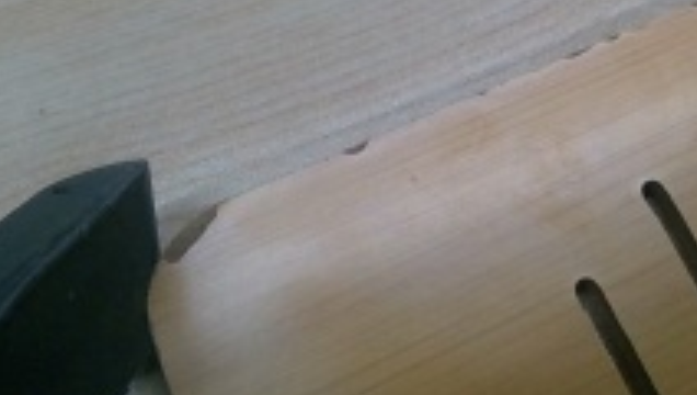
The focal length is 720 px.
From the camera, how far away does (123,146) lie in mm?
108

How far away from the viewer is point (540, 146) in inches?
3.88

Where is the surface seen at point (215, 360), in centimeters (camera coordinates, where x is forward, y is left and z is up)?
(8.3, 1.5, -1.8)

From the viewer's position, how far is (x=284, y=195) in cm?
8.8

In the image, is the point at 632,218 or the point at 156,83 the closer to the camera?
the point at 632,218

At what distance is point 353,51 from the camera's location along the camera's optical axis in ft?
0.363

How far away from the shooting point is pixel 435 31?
0.111 meters

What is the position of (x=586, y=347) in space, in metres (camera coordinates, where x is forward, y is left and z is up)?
(0.084, -0.028, -0.018)

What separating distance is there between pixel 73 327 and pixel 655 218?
0.066 meters

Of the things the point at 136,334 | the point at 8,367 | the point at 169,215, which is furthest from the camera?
the point at 169,215

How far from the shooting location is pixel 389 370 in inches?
3.41

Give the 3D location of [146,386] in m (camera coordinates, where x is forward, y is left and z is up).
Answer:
(0.094, 0.025, -0.023)

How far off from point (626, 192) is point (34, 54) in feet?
0.294

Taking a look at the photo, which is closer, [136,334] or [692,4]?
[136,334]

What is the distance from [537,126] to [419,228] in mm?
26

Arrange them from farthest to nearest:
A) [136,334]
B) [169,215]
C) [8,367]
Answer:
[169,215] > [136,334] > [8,367]

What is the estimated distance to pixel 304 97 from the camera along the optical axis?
0.109m

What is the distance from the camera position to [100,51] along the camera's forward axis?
4.44 inches

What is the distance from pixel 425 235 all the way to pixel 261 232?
0.79 inches

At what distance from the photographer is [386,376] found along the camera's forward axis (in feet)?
0.284

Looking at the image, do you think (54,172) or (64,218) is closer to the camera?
(64,218)

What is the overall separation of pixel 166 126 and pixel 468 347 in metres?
0.055
